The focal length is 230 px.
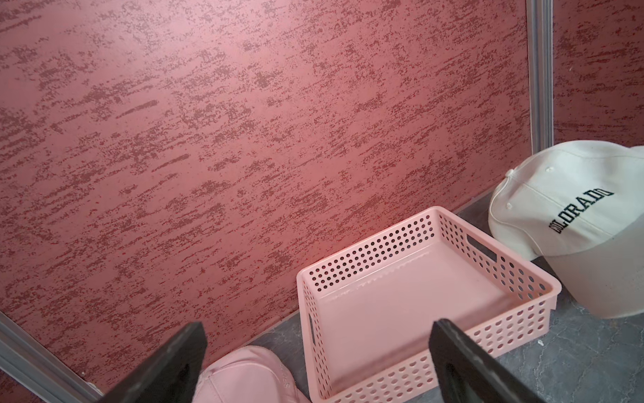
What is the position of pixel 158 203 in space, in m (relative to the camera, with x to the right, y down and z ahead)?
(-0.289, 0.004, 0.411)

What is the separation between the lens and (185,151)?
0.401m

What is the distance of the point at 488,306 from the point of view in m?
0.385

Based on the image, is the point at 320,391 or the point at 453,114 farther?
the point at 453,114

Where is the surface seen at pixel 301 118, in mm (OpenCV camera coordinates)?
(-41, -149, 449)

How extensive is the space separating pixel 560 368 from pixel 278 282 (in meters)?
0.460

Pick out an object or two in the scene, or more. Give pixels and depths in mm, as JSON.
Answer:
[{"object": "pink cap", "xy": [246, 378], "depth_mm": 341}, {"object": "white cap", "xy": [566, 214], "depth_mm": 301}, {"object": "pink perforated basket", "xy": [366, 251], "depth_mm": 522}]

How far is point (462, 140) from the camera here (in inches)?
23.51

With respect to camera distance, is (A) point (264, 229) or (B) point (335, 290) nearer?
(A) point (264, 229)

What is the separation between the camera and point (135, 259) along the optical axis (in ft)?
1.393

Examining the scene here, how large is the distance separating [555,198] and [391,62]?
0.349m

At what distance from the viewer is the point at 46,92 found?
12.76 inches

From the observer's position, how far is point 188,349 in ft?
0.276

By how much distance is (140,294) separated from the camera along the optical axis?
445mm

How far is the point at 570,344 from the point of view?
1.034ft

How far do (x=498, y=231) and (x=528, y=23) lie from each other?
0.516 metres

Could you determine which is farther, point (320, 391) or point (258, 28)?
point (258, 28)

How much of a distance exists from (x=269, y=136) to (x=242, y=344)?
17.18 inches
